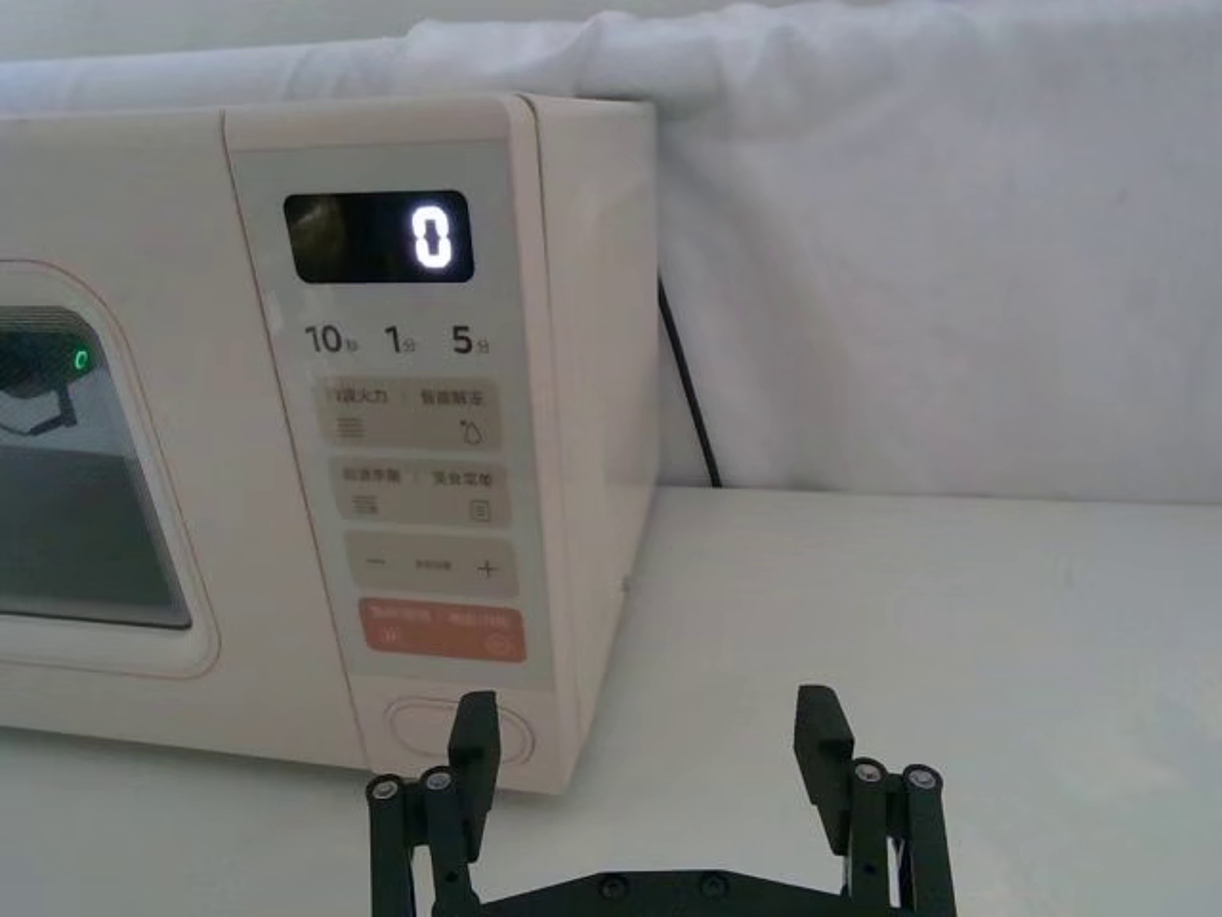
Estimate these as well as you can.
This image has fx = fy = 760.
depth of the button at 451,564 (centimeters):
24.4
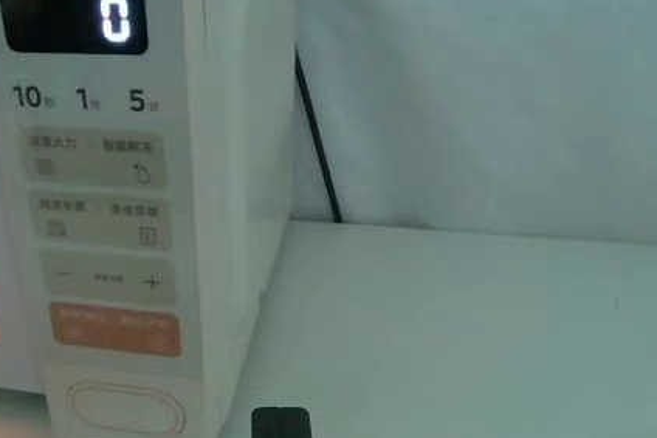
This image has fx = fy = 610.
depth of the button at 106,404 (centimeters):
28.4
